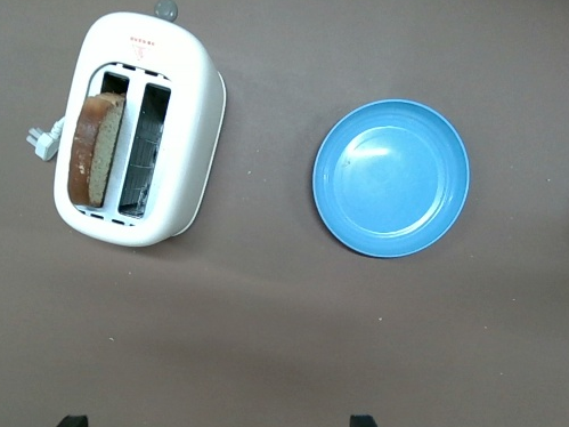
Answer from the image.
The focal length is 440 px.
Would the toaster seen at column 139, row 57 survive a crop that discards everything to the right of the gripper?
Yes
Answer true or false: in the wrist camera view, the gripper is to the right of the toaster.
True
